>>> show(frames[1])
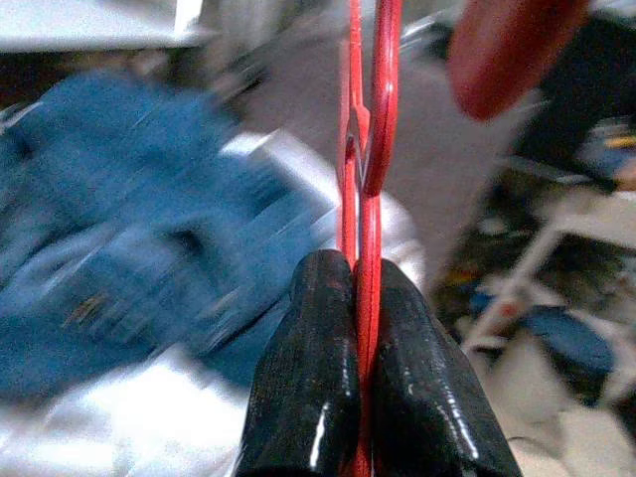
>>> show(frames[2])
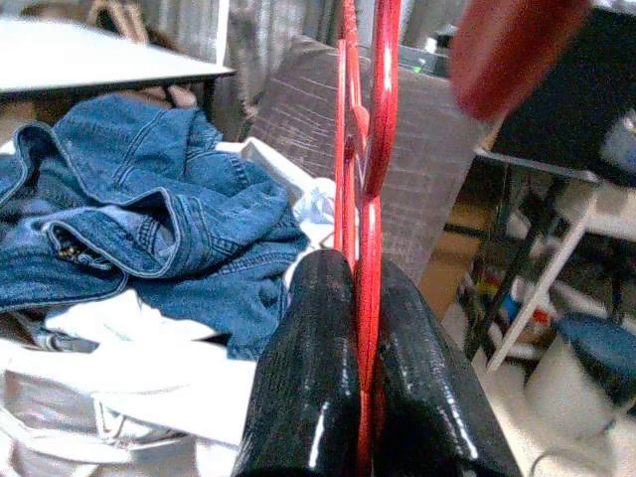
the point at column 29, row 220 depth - 26cm
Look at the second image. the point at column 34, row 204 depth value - 30cm
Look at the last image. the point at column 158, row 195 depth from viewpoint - 27cm
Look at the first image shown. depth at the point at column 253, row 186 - 36cm
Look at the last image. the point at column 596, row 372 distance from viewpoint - 101cm
